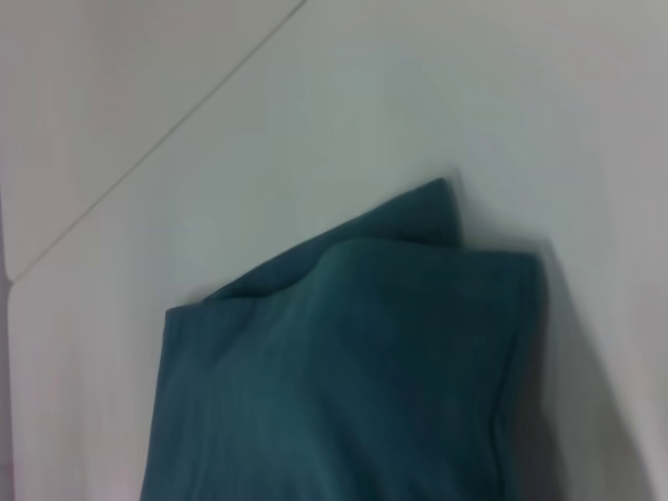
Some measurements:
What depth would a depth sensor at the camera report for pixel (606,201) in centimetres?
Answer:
Approximately 22.2 cm.
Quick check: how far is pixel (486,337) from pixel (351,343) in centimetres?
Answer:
Approximately 5.2 cm.
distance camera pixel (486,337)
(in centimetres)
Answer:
Approximately 24.0 cm.
